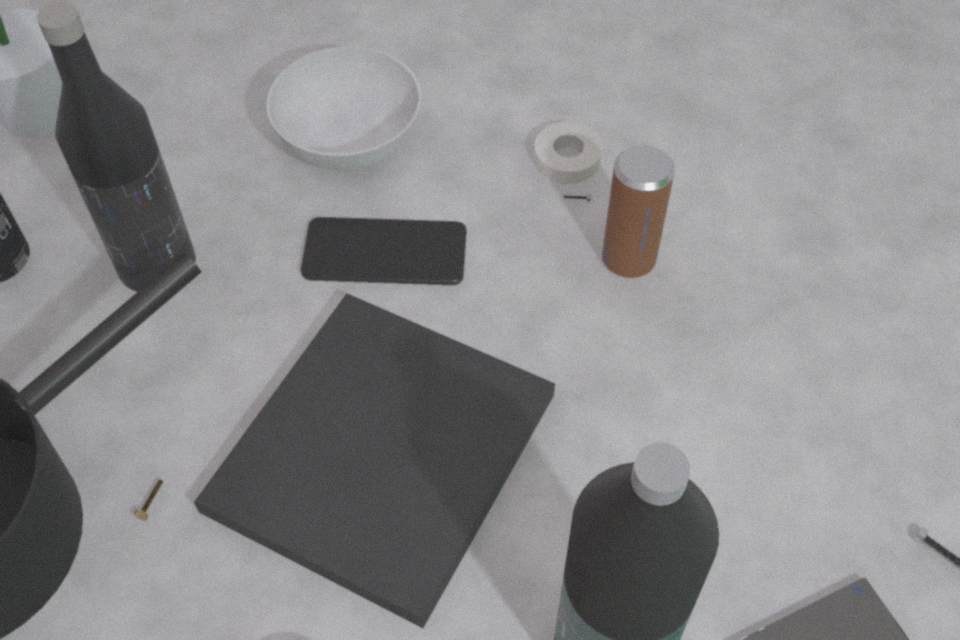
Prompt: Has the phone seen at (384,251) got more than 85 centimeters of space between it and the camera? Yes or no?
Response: yes

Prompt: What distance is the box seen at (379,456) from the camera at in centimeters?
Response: 92.3 centimeters

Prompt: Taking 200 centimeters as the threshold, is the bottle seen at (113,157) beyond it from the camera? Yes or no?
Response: no

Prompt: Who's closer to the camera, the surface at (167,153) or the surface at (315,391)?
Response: the surface at (315,391)

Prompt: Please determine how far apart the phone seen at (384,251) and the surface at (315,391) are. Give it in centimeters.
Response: 17.4 centimeters

